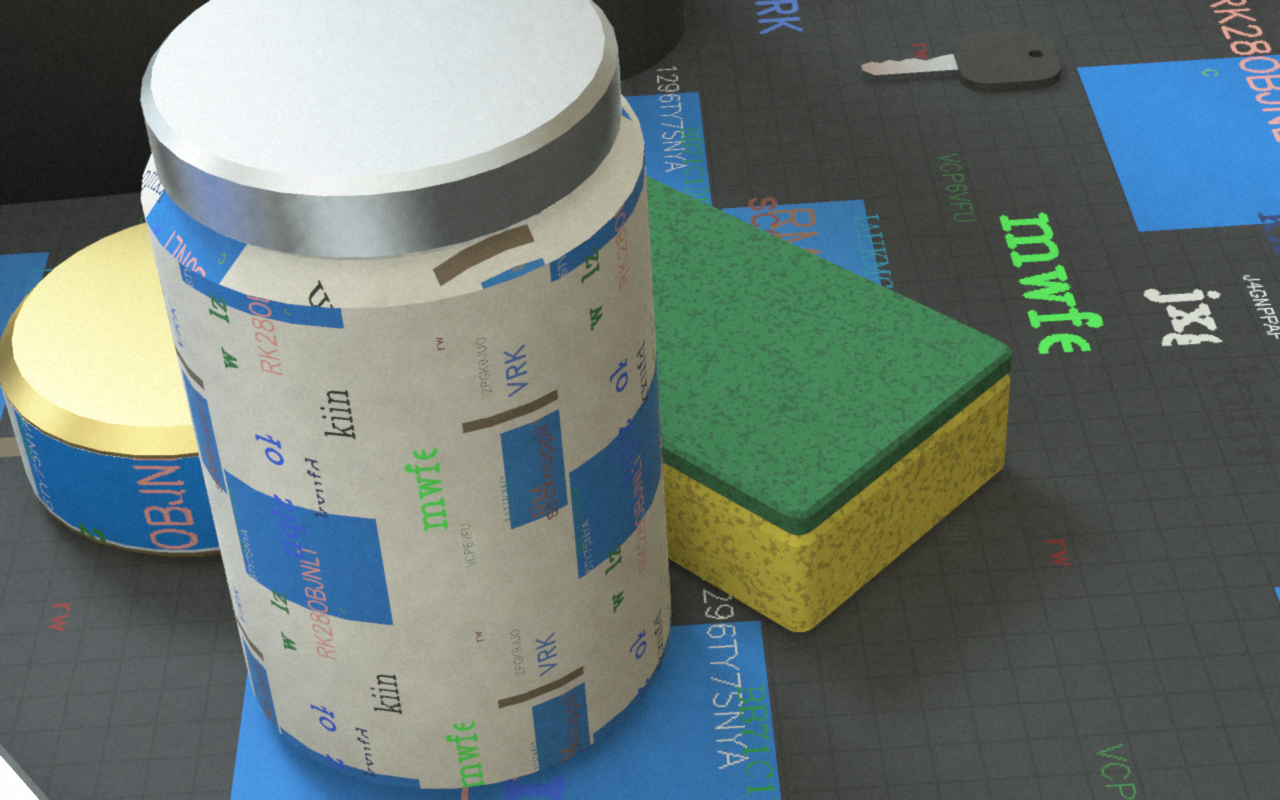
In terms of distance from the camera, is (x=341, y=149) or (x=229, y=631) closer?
(x=341, y=149)

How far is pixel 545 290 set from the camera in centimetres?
34.5

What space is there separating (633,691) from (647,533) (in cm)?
3.3

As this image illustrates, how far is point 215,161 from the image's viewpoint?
33.4cm

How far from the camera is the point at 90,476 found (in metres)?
0.45

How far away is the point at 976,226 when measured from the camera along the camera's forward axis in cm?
54.4

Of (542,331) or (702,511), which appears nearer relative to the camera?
(542,331)

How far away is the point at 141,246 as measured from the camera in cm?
49.3

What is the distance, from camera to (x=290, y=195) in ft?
1.08

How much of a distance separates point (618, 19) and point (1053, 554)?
0.21 m

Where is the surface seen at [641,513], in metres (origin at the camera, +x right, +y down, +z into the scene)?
(0.000, 0.020, 0.394)

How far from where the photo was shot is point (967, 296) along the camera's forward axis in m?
0.52

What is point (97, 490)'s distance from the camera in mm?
452

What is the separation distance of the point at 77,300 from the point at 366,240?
0.543 feet

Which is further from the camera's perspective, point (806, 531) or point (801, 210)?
point (801, 210)

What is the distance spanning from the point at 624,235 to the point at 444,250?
0.111 feet

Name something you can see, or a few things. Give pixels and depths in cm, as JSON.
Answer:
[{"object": "jar", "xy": [419, 370], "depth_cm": 34.4}]

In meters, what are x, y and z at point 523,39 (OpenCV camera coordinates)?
(-0.019, -0.058, 0.357)
